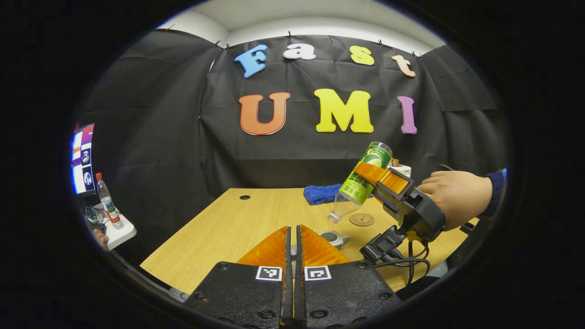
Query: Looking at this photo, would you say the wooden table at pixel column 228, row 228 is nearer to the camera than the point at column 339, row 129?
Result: yes
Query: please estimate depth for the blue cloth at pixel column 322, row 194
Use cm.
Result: Around 59.5 centimeters.
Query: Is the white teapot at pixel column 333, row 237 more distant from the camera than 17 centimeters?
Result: yes
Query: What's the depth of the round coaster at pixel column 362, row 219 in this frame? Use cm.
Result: Roughly 42.4 centimeters.
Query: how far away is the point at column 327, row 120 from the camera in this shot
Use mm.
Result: It's 750 millimeters away.
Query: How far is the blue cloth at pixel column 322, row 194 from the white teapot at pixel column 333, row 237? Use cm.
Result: Around 31.5 centimeters, point to point.
